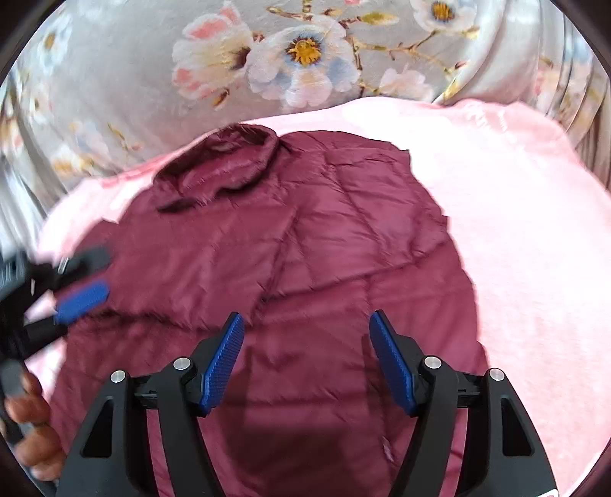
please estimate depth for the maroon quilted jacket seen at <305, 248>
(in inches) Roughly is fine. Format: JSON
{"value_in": 8}
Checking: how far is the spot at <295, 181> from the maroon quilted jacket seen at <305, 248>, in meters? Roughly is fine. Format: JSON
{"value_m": 0.10}
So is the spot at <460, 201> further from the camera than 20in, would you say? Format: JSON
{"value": false}
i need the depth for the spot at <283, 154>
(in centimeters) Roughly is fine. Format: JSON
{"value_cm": 31}
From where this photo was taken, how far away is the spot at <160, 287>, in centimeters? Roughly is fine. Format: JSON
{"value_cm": 22}
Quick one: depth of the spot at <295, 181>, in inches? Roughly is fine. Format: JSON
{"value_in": 11}
